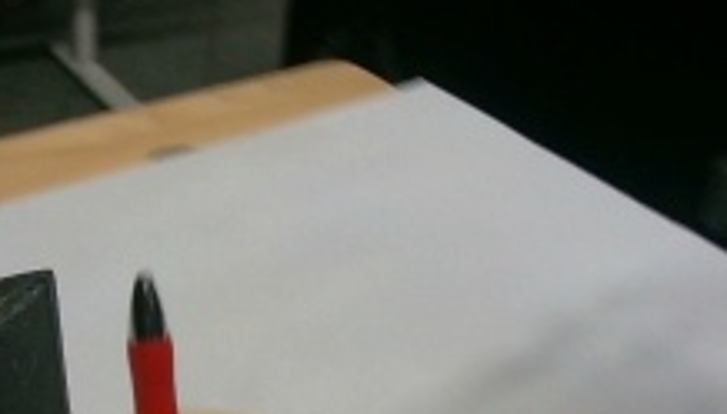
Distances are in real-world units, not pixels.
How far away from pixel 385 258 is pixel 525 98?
37.04 inches

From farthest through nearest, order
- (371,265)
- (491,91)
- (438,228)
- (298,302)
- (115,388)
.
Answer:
(491,91) → (438,228) → (371,265) → (298,302) → (115,388)

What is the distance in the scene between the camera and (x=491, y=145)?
0.598 m

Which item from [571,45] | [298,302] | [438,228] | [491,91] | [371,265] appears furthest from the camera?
[491,91]

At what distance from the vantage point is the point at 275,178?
0.493 metres

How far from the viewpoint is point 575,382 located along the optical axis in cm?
38.7

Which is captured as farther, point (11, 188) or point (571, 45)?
point (571, 45)

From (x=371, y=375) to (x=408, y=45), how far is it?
1.217m

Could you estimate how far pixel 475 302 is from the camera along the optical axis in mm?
427

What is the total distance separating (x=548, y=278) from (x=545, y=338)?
59mm

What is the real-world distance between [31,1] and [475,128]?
1.913 m

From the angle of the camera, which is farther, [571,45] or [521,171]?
[571,45]

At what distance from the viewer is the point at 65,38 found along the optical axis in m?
1.995

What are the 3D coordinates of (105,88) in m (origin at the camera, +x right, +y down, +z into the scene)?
(-0.622, -0.283, 1.757)

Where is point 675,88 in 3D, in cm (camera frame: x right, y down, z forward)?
(45.6, -17.1, 109.1)

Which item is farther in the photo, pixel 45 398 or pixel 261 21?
pixel 261 21

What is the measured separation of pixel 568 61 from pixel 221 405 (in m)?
1.049

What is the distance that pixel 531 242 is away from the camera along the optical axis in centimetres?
49.0

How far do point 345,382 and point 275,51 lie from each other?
6.347ft

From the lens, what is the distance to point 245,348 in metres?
0.359

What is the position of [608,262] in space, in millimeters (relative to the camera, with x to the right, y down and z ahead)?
(165, 38, 491)

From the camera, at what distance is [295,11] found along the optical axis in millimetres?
1611

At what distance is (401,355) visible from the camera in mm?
378
